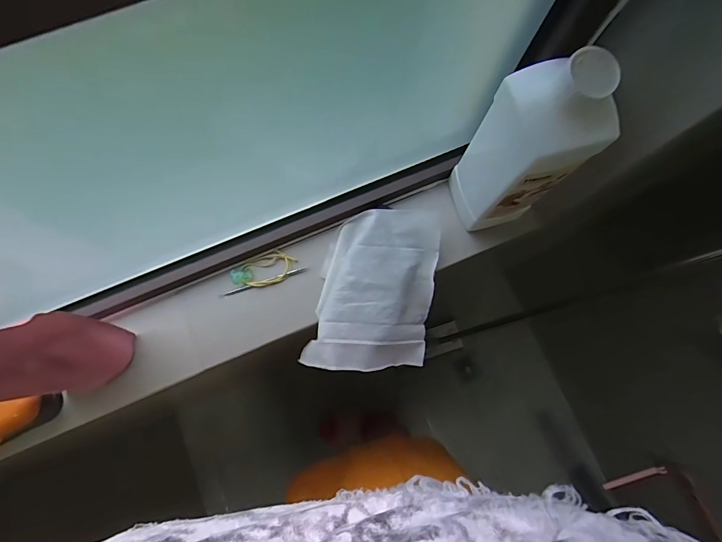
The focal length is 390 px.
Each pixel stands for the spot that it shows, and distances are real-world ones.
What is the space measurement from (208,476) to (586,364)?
1217 millimetres

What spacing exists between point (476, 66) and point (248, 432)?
50.07 inches

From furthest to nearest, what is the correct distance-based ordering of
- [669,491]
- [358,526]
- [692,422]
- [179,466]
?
1. [179,466]
2. [669,491]
3. [692,422]
4. [358,526]

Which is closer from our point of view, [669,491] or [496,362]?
[669,491]

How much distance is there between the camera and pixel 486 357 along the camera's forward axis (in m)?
1.40

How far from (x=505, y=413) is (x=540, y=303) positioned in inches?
16.78

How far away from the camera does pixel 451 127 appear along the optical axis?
19.13 inches

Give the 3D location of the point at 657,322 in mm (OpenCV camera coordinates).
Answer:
(554, 95, 734)

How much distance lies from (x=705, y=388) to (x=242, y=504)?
1.24 metres

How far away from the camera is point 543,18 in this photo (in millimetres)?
313

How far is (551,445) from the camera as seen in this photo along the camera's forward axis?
1248 millimetres

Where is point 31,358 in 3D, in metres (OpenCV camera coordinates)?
(-0.294, 0.078, 0.350)

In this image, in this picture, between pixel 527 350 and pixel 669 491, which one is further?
pixel 527 350

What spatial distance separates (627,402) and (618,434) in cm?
18.5

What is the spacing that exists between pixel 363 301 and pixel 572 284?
710 millimetres

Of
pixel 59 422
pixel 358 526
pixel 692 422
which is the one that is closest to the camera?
pixel 358 526

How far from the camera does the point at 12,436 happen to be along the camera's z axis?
412 mm

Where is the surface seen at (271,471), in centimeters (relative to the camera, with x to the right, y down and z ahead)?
(-29.3, 65.7, 128.6)

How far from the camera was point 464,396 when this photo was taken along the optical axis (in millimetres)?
1468

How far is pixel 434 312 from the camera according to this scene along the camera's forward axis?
61.93 inches

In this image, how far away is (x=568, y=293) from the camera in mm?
1018

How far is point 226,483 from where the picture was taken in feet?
4.16
